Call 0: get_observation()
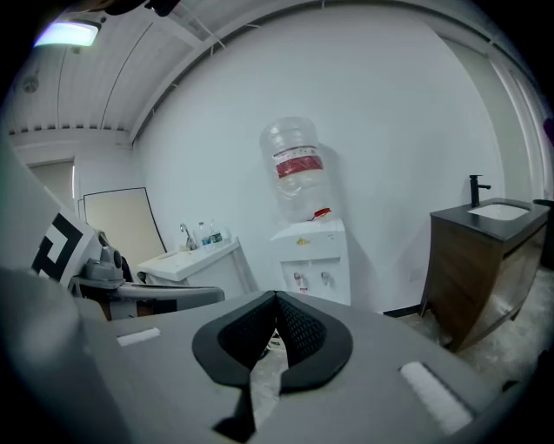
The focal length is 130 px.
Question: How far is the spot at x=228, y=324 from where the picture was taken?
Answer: around 5.7cm

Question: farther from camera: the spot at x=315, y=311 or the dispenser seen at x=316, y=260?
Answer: the dispenser seen at x=316, y=260

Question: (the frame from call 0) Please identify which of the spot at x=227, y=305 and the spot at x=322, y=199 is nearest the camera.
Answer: the spot at x=227, y=305

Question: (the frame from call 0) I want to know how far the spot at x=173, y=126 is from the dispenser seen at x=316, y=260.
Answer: around 171.7cm

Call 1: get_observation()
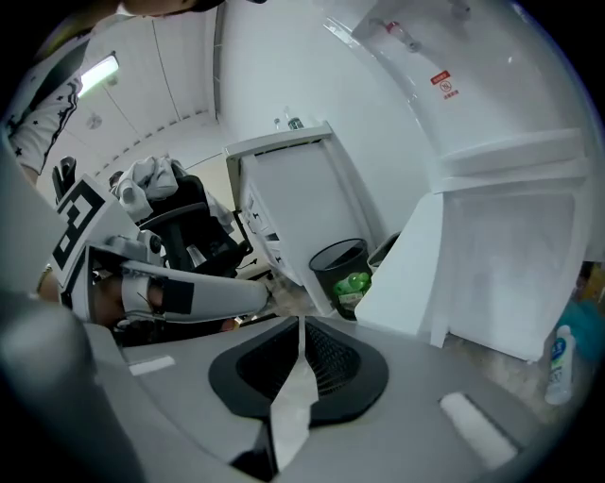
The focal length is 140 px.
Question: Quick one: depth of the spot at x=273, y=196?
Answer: around 51.3cm

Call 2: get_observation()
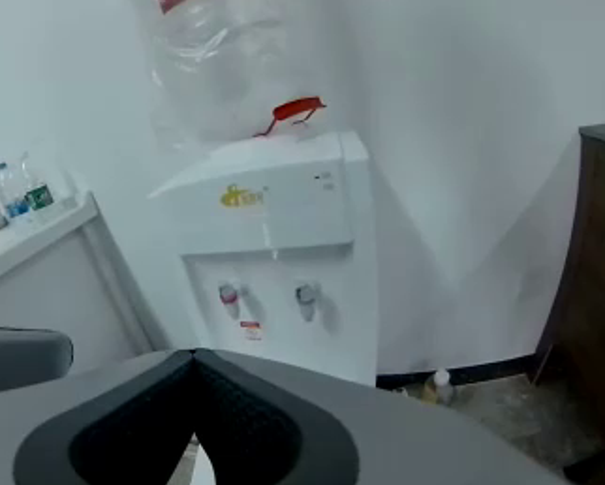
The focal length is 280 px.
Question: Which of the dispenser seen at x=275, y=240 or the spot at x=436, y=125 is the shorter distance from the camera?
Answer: the dispenser seen at x=275, y=240

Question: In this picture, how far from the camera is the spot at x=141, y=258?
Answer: around 71.3cm

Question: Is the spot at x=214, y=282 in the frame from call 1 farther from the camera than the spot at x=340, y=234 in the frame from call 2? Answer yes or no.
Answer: no

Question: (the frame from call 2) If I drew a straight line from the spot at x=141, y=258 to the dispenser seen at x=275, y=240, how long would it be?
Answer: around 55.3cm

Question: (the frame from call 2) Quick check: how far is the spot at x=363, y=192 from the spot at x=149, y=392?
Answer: around 28.1cm

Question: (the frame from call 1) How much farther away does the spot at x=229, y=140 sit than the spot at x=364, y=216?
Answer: around 102.5cm

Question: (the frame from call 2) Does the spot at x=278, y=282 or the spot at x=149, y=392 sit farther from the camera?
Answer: the spot at x=278, y=282

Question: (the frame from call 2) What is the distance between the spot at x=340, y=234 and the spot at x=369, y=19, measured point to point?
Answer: around 39.9cm

